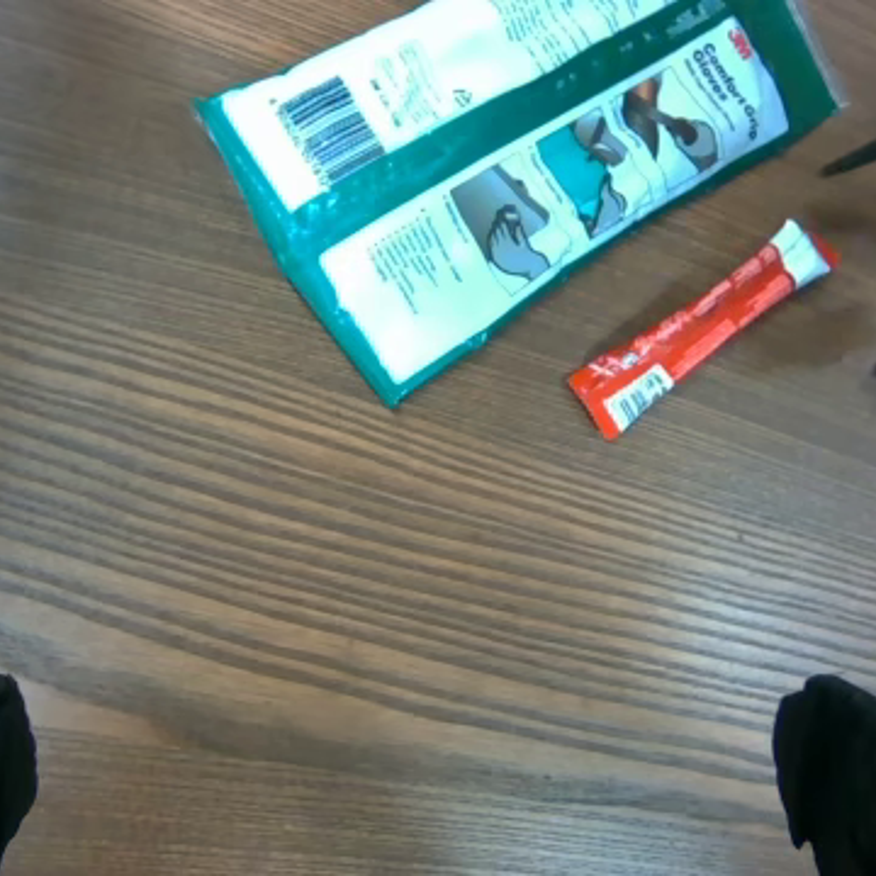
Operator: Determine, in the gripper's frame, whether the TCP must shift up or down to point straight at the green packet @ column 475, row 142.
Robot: Up
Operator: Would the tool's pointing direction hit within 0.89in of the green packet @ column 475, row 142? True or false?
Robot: False
